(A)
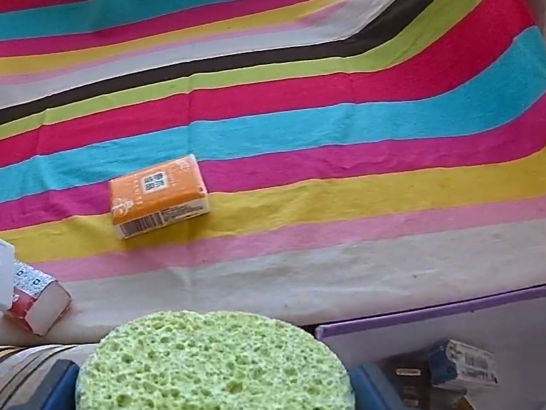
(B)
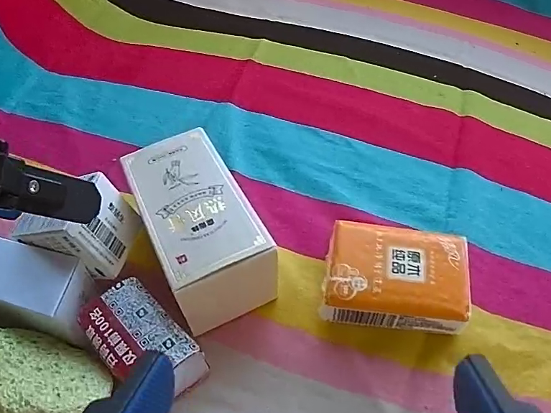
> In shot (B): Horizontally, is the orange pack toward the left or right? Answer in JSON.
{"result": "right"}
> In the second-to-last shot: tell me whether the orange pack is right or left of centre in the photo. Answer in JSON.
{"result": "left"}
